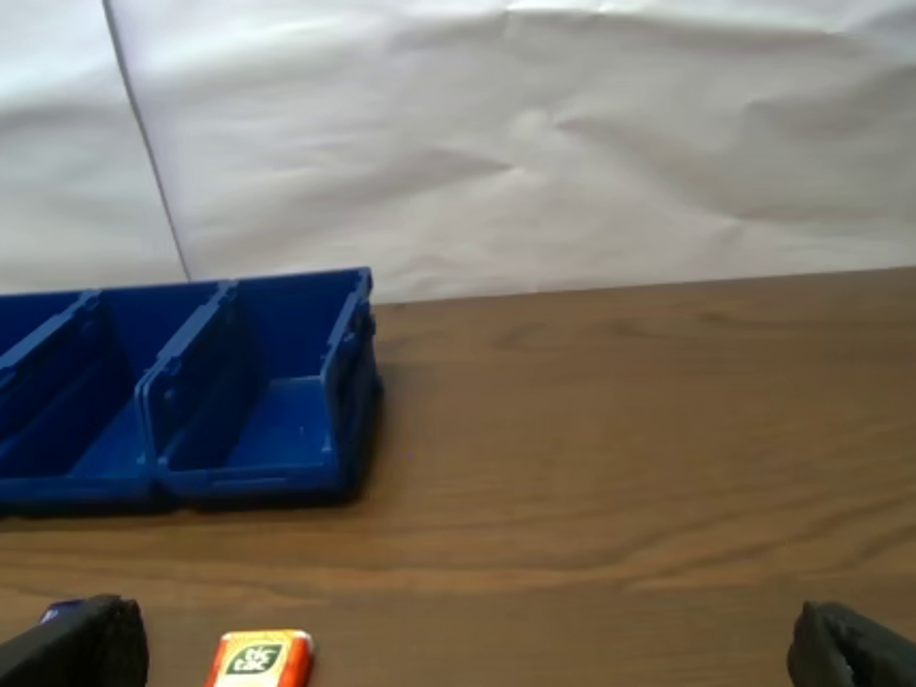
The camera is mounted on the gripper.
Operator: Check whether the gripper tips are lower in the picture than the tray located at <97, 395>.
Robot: Yes.
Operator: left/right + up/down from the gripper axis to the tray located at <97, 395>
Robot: The gripper should go 10.2 inches left and 5.9 inches down.
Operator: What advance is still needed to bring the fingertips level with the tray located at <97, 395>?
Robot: The tray located at <97, 395>: 13.0 inches.
